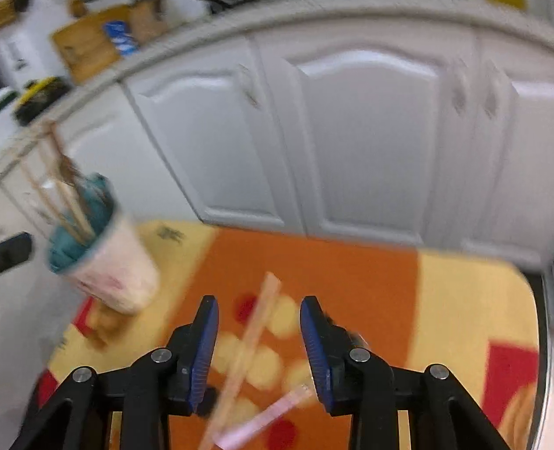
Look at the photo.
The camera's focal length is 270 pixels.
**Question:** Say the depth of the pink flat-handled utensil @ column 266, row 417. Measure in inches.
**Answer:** 7.6 in

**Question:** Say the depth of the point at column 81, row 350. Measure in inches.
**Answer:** 10.7 in

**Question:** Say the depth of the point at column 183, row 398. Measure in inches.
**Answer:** 2.4 in

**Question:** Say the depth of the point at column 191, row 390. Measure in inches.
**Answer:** 2.6 in

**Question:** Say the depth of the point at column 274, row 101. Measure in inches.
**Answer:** 22.4 in

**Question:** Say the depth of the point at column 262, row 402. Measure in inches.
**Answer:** 8.0 in

